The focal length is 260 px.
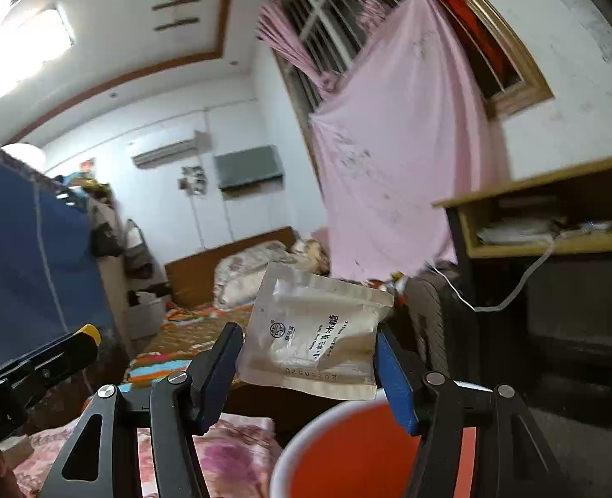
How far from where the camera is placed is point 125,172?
90.39 inches

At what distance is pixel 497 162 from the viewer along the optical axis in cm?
65.1

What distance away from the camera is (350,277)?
1.642 meters

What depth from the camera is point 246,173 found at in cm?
264.7

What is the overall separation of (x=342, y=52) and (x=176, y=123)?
2.193 metres

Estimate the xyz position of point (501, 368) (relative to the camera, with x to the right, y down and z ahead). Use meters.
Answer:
(0.618, 0.367, 0.571)

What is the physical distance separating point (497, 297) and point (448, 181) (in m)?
0.508

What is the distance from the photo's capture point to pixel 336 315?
11.4 centimetres

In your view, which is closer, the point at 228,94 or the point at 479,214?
the point at 479,214

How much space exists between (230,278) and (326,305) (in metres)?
2.126

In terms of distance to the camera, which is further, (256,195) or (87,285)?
(256,195)

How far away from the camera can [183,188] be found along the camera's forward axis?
250.4 cm

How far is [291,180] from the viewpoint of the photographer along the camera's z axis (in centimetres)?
258.1

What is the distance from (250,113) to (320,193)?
163.6 centimetres

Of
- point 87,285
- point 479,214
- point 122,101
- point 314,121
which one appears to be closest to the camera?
point 479,214

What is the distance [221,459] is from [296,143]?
91.57 inches

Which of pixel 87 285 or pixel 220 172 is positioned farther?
pixel 220 172

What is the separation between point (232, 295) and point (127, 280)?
125.4 centimetres

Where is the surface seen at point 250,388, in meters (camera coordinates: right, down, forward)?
(-0.151, 0.381, 0.622)

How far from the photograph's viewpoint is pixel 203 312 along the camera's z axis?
2022 millimetres

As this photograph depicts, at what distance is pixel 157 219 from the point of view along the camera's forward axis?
7.866ft

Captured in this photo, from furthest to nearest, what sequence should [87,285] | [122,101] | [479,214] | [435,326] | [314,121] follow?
[122,101] → [314,121] → [87,285] → [435,326] → [479,214]

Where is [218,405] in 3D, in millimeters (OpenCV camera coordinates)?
(-30, 53, 73)
